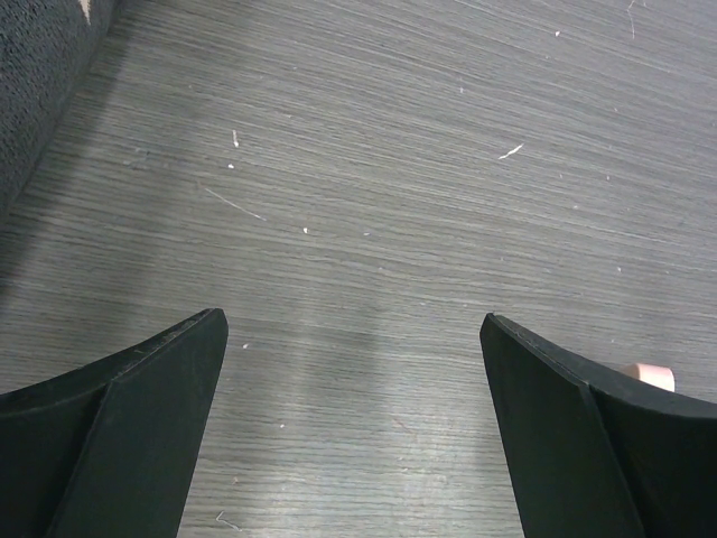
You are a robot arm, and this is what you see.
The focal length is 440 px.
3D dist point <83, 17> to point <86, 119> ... 3.2in
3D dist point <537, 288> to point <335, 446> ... 6.4in
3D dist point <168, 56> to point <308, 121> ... 3.5in
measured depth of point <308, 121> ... 10.6in
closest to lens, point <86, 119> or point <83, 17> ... point <83, 17>
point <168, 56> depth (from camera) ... 10.0in
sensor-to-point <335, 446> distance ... 9.1in
